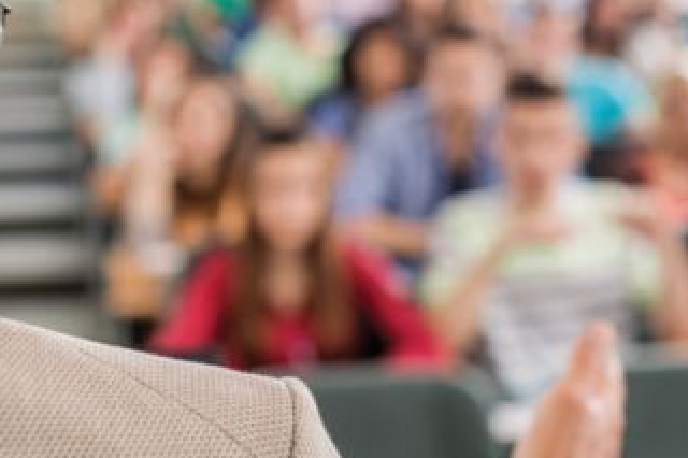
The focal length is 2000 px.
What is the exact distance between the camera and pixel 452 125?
558cm

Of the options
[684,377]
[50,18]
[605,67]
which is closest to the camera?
[684,377]

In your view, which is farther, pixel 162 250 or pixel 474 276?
pixel 162 250

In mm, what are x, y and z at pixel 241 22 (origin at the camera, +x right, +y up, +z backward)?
(-497, 1005, -9736)

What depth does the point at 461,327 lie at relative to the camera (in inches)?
169

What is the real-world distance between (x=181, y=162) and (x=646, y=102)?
2.15 metres

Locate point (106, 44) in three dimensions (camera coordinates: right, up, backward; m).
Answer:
(-0.99, 0.77, -8.33)

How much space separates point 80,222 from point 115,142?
127 cm

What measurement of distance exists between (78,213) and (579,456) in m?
6.93

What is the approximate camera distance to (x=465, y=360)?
434 centimetres

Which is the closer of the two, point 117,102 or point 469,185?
point 469,185

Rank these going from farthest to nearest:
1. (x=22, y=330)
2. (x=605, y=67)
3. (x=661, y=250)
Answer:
(x=605, y=67) → (x=661, y=250) → (x=22, y=330)

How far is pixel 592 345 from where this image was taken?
1259mm

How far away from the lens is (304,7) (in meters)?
8.04

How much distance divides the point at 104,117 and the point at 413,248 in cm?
241

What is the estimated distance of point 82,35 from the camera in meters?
9.73

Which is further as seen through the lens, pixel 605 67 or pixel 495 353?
pixel 605 67

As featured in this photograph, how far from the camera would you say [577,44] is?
7.96 metres

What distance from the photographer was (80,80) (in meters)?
8.37

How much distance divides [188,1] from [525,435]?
8454 millimetres

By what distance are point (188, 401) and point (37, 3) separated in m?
13.0

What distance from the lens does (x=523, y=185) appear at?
441cm

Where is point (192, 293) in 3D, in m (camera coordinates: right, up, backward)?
(-0.31, -0.13, -4.09)
